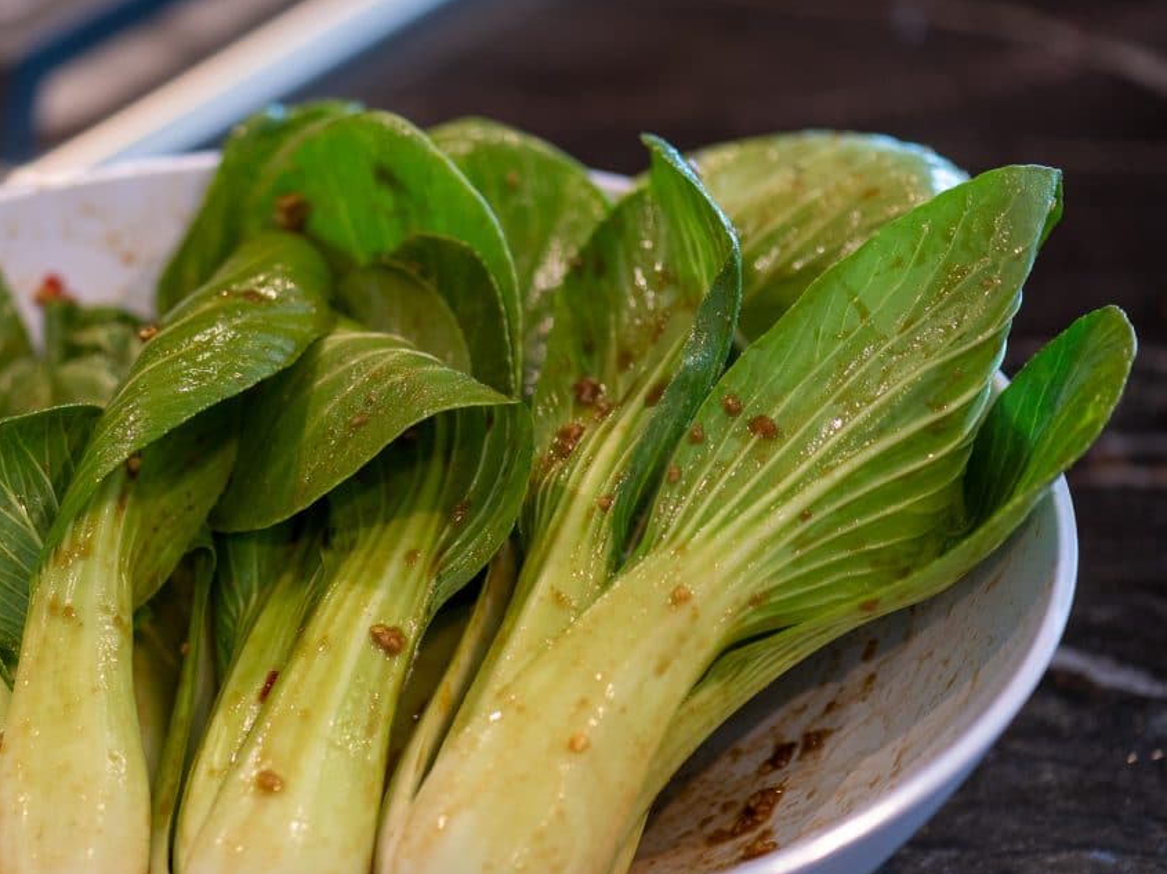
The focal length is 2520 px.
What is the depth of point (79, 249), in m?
0.497
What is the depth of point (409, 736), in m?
0.397
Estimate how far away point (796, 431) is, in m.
0.395
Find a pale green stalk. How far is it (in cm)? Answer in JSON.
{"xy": [76, 739], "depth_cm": 37.7}
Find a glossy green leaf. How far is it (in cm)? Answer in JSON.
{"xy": [615, 396], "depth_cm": 42.7}
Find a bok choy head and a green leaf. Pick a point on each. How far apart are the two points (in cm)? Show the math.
Bok choy head: at (372, 525), depth ≈ 40.9 cm
Green leaf: at (995, 497), depth ≈ 39.6 cm
Difference across the image ≈ 9.8 cm
Depth difference = 40.9 − 39.6 = 1.3 cm
Distance = √(difference across the image² + depth difference²) = √(9.8² + 1.3²) = 9.9 cm
